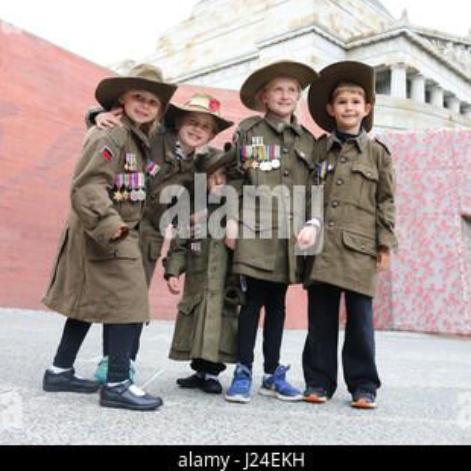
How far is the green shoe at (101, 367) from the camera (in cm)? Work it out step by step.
Edge pixels: (103, 356), (101, 383)
Physical size across the view ≈ 13.5 cm
Size in pixels = √((103 - 101)² + (383 - 356)²) = 27 px
Focal length ≈ 500 px
Depth = focal length × physical size / size in pixels = 500 × 13.5 / 27 = 250.0 cm
